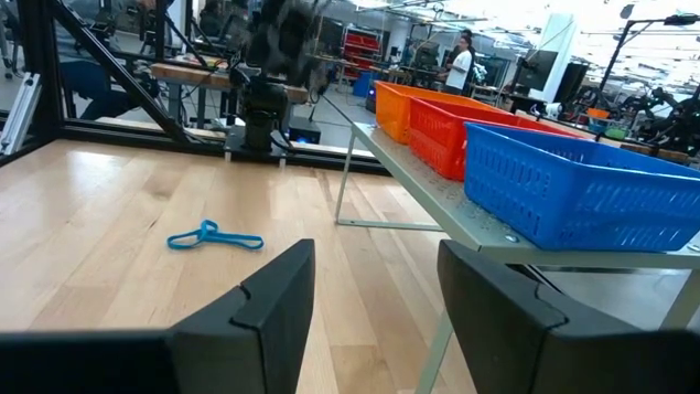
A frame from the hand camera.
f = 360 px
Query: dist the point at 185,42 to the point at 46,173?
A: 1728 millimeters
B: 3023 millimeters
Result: A
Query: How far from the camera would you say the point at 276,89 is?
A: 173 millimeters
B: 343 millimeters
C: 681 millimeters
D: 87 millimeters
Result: C
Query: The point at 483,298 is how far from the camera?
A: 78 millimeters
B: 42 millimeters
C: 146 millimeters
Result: A
